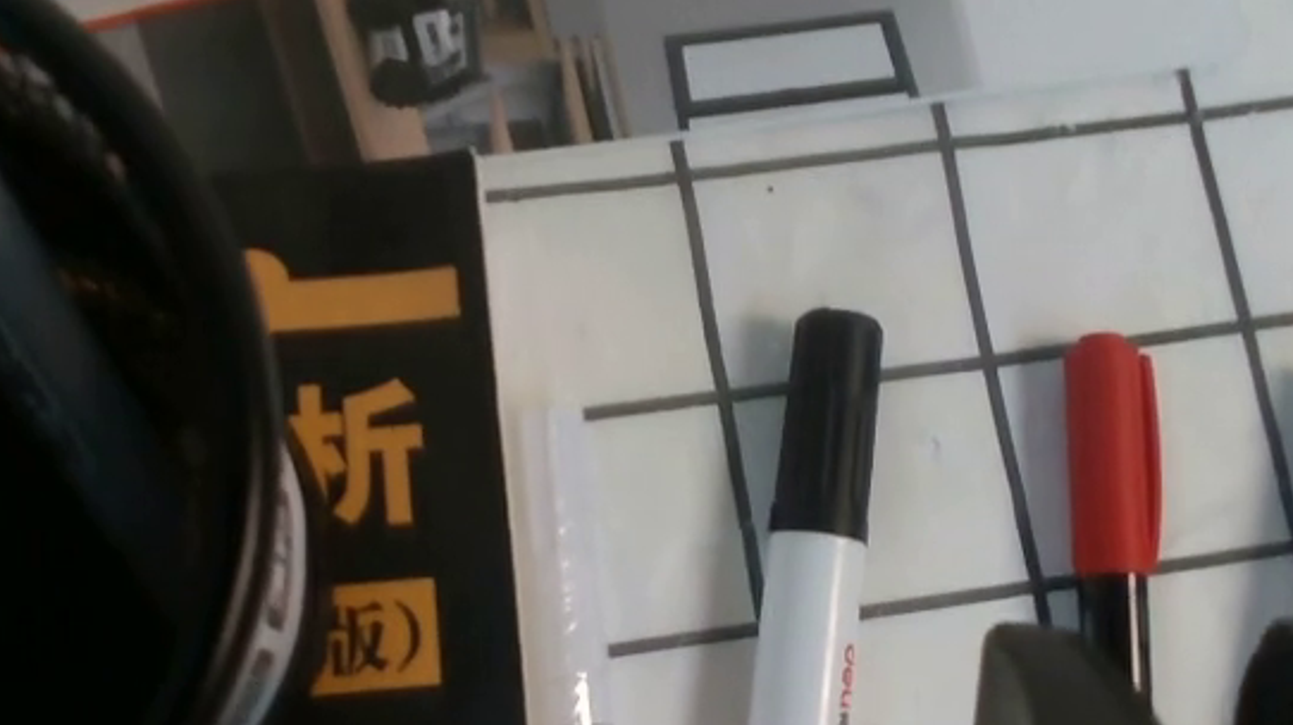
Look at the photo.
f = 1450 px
Q: Before I go further, how long is the black cap at pixel (836, 344)? I need it in centimetres. Roughly is fine. Tell me briefly.
A: 4 centimeters or so.
Q: Calculate the distance from the red-capped pen at pixel (1112, 397) to the black cap at pixel (836, 344). I need it in centimetres. Roughly is fine. Tell me briefly.
A: Roughly 5 centimeters in a straight line.
Q: Need depth of the black cap at pixel (836, 344) from the camera. I need it in centimetres. Roughly is fine. Tell me briefly.
A: Maybe 24 centimeters.
